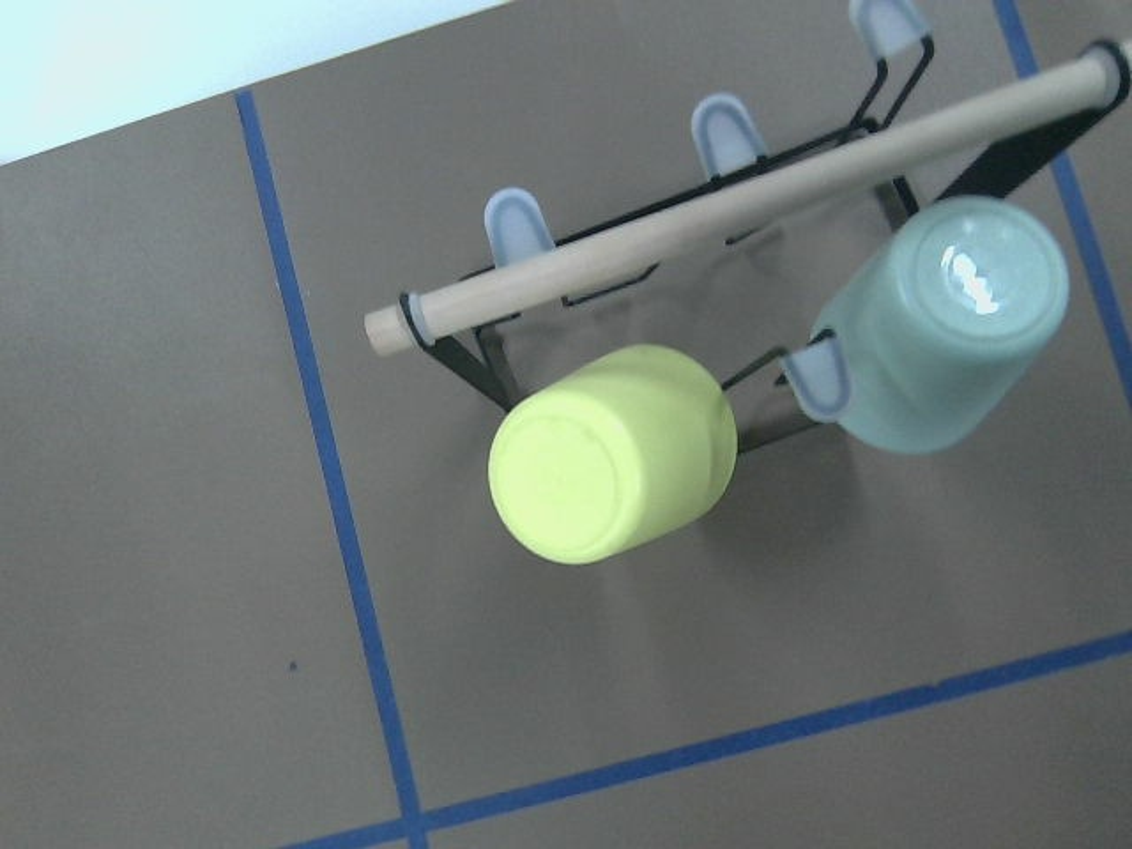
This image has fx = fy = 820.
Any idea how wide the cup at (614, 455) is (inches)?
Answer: Somewhere near 2.4 inches.
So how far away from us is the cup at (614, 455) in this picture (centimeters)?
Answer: Roughly 25.6 centimeters from the viewpoint.
